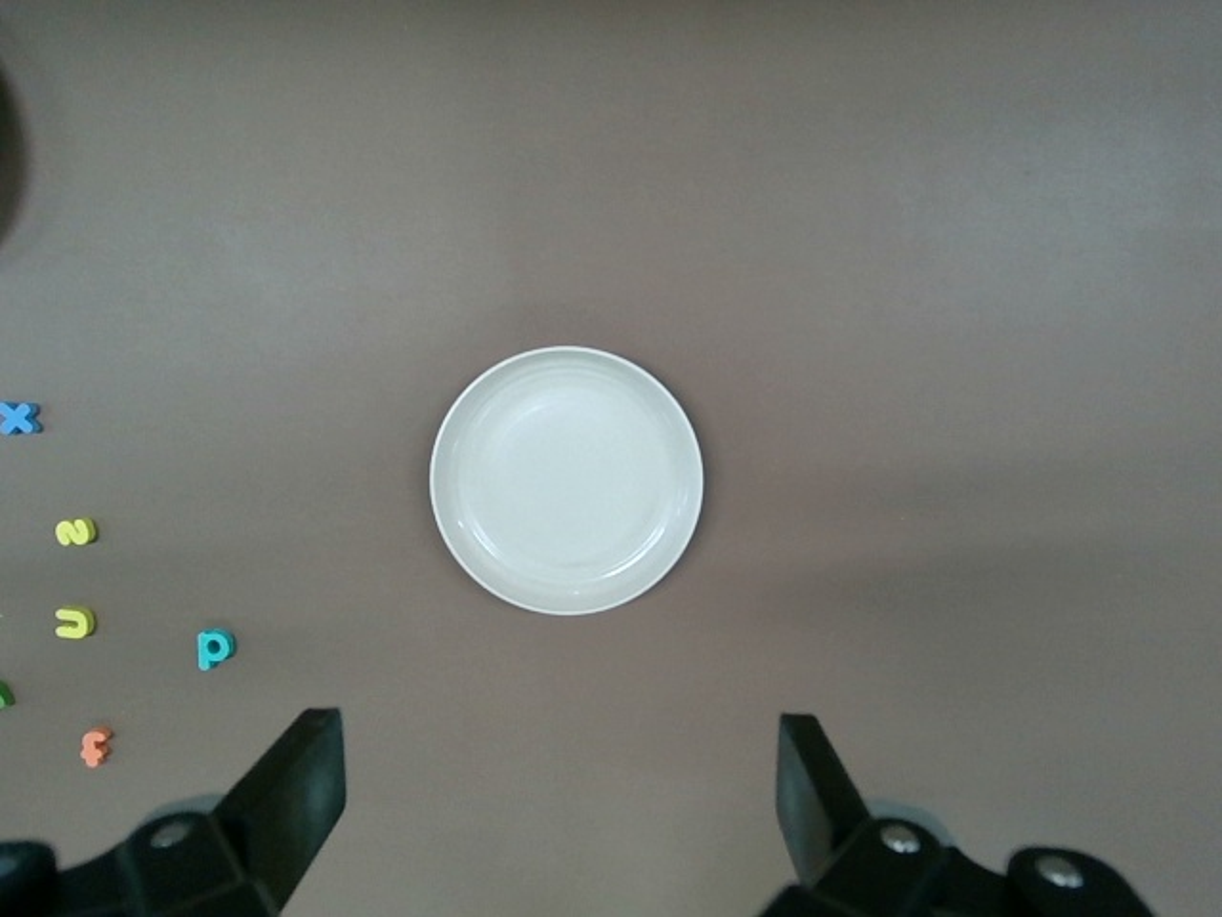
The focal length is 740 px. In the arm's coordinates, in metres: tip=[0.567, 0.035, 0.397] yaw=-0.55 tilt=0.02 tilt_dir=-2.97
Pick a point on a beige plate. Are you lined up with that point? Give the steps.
Beige plate: pixel (569, 394)
Going straight down, the gripper lands at: (603, 474)
Error right in the picture ≈ -0.023 m
Error up in the picture ≈ 0.060 m
Picture right, in the arm's axes = (cos(yaw), sin(yaw)) = (cos(-0.55), sin(-0.55)) = (0.853, -0.523)
Picture up, in the arm's axes = (-sin(yaw), cos(yaw)) = (0.523, 0.853)
Move = error right × picture right + error up × picture up = -0.023 × (0.853, -0.523) + 0.060 × (0.523, 0.853) = (0.012, 0.063) m
Target = tip + move = (0.567, 0.035) + (0.012, 0.063) = (0.579, 0.098) m
Distance to move = √(0.012² + 0.063²) = 0.064 m
Lined up (within 0.02 m)? 0.064 ≥ 0.02, so no
